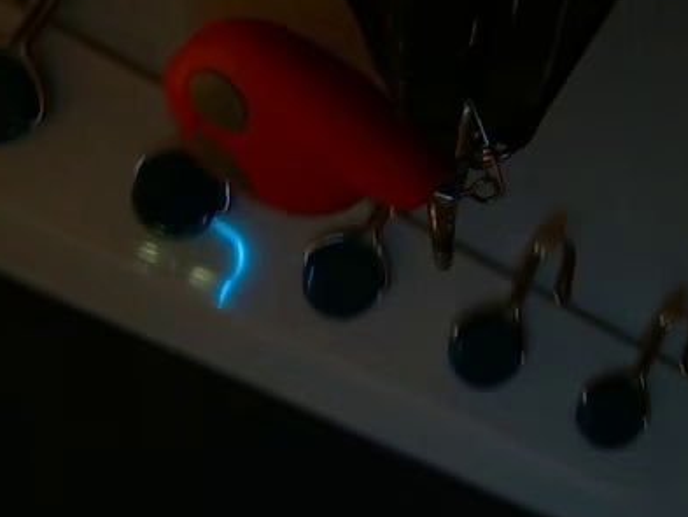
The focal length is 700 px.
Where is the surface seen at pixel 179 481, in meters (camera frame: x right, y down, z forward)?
(-0.036, 0.049, 0.162)

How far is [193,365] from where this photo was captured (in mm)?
155

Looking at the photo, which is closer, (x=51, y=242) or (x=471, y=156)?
(x=471, y=156)

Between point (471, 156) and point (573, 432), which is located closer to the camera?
point (471, 156)

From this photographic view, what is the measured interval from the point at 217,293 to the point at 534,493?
0.301 ft

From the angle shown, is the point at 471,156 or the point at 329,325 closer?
the point at 471,156

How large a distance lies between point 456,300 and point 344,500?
2.14 inches

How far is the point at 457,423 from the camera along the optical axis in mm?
164

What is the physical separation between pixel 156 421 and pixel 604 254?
4.21 inches

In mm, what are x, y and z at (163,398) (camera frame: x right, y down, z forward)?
(-39, 30, 156)

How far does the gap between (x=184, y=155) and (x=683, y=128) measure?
109 mm

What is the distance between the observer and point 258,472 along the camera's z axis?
0.16 metres

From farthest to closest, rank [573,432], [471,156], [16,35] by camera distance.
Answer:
[573,432] > [16,35] > [471,156]

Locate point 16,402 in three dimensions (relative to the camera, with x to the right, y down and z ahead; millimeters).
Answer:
(-68, 30, 153)

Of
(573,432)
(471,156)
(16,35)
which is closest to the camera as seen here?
(471,156)

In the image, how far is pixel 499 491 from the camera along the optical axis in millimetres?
171

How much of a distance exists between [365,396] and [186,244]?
0.172 ft

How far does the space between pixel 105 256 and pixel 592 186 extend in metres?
0.11

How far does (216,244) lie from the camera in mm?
148

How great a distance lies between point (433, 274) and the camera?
154 mm

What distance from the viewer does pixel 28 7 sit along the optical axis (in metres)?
0.13

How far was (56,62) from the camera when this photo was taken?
13.4 cm

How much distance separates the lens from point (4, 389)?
15.2 centimetres
